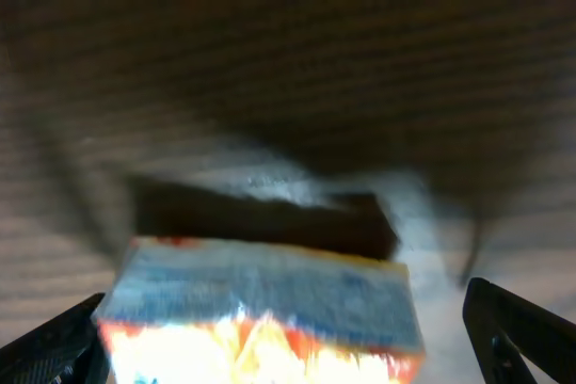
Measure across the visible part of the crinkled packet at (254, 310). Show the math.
Actual size: about 7.1 cm
Endpoints: (96, 310), (413, 310)
Size in the image = 413 - 96 = 317 px
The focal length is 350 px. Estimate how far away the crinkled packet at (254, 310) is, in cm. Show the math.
Depth = focal length * actual size / size in the image = 350 * 7.1 / 317 = 7.8 cm
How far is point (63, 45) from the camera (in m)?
0.072
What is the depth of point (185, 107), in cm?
7.8
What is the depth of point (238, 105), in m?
0.077
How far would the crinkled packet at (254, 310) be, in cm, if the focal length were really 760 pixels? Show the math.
Depth = focal length * actual size / size in the image = 760 * 7.1 / 317 = 17.0 cm
